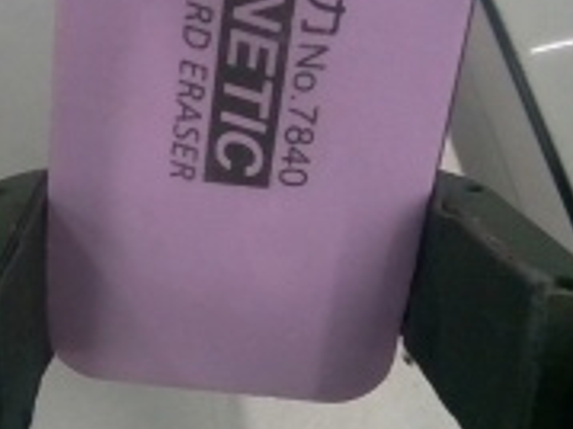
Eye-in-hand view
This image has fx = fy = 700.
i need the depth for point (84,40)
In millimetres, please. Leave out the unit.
73
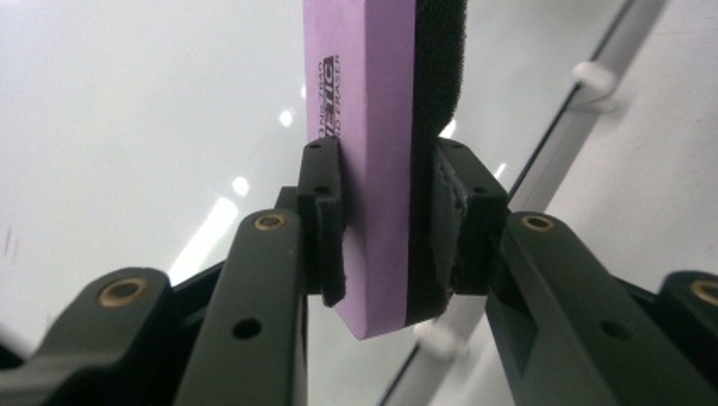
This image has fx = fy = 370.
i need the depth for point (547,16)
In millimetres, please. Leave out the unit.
212
